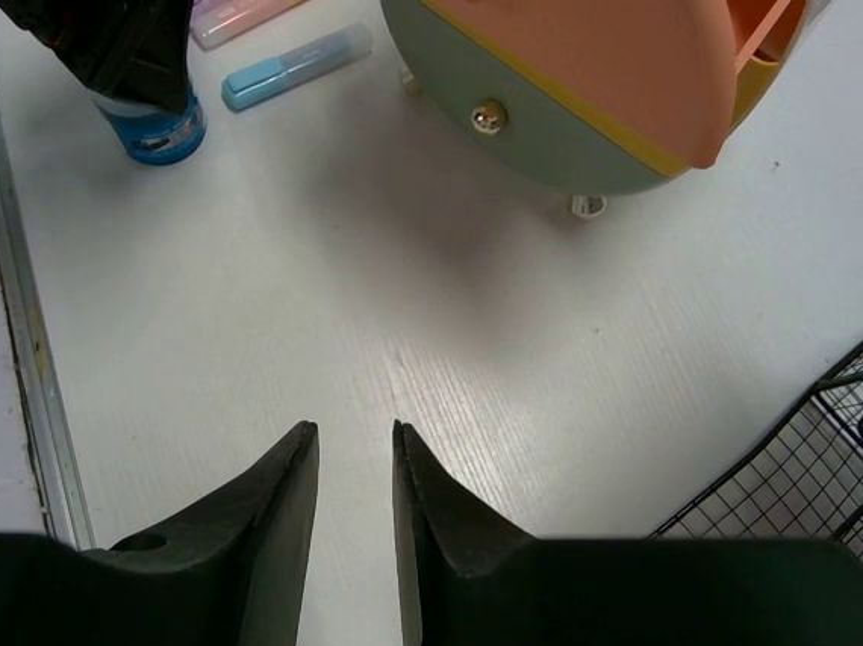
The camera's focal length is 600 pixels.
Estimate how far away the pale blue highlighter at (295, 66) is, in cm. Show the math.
Actual size ≈ 12.4 cm
Edges: (222, 97), (371, 36)
Size in pixels = √((371 − 222)² + (97 − 36)²) = 161 px
Distance from the camera = focal length × actual size / size in pixels = 600 × 12.4 / 161 = 46.2 cm
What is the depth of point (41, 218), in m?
0.40
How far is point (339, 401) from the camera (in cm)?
37.6
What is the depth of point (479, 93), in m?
0.37
